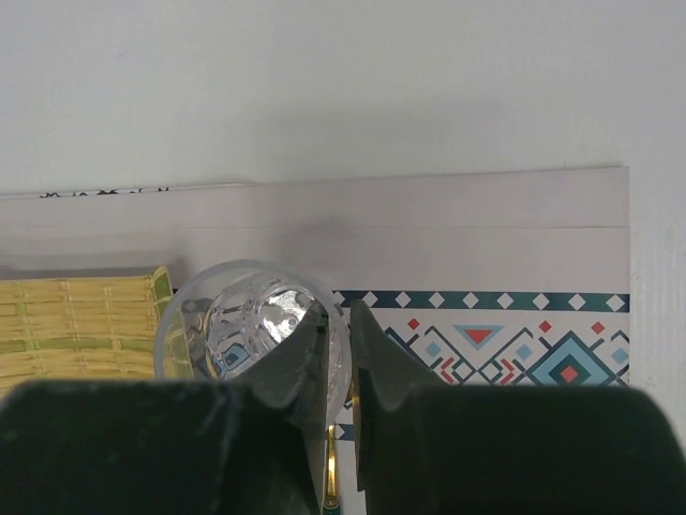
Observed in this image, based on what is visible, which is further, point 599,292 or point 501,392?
point 599,292

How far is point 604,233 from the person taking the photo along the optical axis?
0.219m

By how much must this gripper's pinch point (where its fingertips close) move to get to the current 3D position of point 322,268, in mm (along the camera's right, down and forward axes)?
(-11, -13, 88)

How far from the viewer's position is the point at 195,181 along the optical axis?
244 mm

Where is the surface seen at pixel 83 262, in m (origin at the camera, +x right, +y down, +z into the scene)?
(-0.161, 0.001, 0.254)

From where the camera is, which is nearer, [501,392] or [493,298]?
[501,392]

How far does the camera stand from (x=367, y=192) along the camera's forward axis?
23.3 cm

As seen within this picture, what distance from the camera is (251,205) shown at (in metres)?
0.240

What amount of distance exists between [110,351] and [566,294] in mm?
253

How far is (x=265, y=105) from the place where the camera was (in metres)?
0.238

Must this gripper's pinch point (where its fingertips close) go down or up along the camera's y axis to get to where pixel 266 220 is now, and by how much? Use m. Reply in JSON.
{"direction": "up", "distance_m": 0.041}

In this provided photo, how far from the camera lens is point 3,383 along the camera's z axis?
0.240m

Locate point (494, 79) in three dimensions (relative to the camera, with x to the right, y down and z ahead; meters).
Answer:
(0.081, -0.097, 0.223)

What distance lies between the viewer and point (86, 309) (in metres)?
0.230

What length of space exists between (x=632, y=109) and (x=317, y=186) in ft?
0.561

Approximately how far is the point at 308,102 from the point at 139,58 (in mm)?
106

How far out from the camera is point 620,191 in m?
0.217

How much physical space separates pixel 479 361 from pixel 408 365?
0.158 metres

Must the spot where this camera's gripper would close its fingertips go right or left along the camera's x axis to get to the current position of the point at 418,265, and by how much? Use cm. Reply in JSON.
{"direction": "right", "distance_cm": 4.2}

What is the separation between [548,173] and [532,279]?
0.057 metres

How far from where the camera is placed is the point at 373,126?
0.758 ft

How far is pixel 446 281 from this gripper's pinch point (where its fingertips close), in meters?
0.099

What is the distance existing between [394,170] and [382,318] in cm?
8.3

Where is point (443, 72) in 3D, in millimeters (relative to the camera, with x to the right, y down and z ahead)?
(54, -102, 226)

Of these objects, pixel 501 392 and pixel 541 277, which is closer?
pixel 501 392
